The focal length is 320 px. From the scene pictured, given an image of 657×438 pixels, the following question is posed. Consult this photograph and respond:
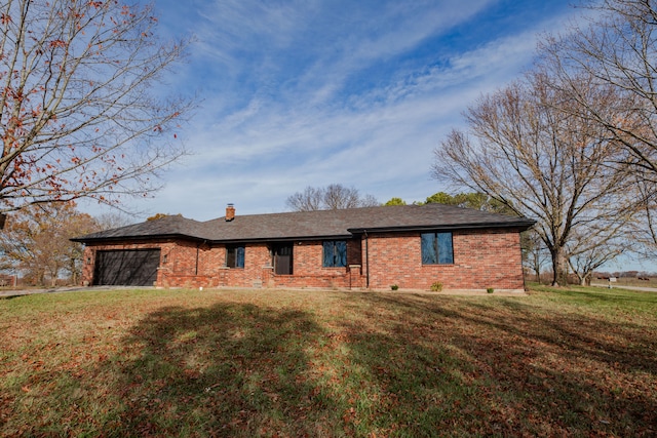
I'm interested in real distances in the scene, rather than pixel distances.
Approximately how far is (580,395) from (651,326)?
599 cm

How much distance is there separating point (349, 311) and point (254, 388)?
486cm

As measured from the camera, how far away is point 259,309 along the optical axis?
8945mm

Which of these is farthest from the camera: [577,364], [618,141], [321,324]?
[618,141]

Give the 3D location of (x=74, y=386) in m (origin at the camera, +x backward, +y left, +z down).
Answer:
(-4.31, 3.39, 2.23)

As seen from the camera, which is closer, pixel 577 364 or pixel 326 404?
pixel 326 404

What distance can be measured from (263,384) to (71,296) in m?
11.2

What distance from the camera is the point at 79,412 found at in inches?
148

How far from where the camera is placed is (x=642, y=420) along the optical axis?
3.88 metres

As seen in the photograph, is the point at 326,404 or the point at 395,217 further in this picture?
the point at 395,217

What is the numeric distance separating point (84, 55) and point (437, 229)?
48.2 ft

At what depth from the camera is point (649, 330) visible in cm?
777

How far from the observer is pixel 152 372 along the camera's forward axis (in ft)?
15.6

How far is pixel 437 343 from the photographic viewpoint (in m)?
6.34

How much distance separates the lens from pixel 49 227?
27016 millimetres

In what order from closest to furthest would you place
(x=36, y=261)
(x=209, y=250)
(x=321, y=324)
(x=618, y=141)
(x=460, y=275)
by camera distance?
(x=321, y=324), (x=618, y=141), (x=460, y=275), (x=209, y=250), (x=36, y=261)

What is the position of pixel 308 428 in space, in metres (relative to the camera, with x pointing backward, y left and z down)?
(-3.56, 0.22, 2.31)

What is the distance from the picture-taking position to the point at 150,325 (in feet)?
23.2

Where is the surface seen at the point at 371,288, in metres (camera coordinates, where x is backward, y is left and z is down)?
(-16.06, -2.12, 3.47)

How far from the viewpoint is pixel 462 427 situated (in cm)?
365

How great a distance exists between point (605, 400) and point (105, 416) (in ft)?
20.6

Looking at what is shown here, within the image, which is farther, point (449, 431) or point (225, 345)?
point (225, 345)

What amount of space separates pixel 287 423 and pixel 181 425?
118cm
